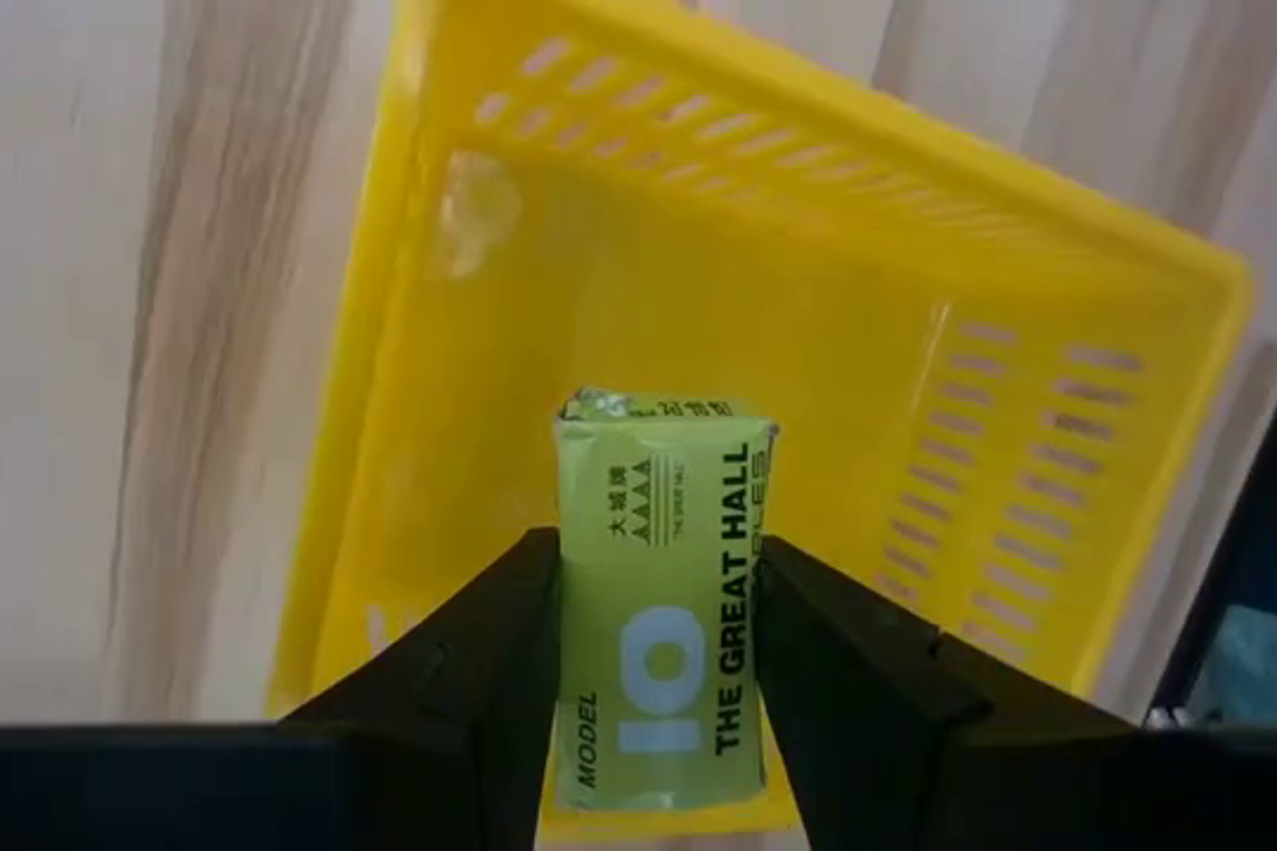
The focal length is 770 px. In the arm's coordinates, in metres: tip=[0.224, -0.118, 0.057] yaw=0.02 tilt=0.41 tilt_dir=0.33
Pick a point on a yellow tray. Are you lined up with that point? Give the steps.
Yellow tray: at (656, 199)
Going straight down, the gripper lands at: (656, 568)
Gap right in the picture ≈ 0.041 m
Gap up in the picture ≈ 0.056 m
Picture right, in the arm's axes = (cos(yaw), sin(yaw)) = (cos(0.02), sin(0.02)) = (1.000, 0.020)
Picture up, in the arm's axes = (-sin(yaw), cos(yaw)) = (-0.020, 1.000)
Move = gap right × picture right + gap up × picture up = 0.041 × (1.000, 0.020) + 0.056 × (-0.020, 1.000) = (0.040, 0.057) m
Target = tip + move = (0.224, -0.118) + (0.040, 0.057) = (0.264, -0.061) m
Length of the move = √(0.040² + 0.057²) = 0.070 m
Lined up (within 0.02 m)? 0.070 ≥ 0.02, so no
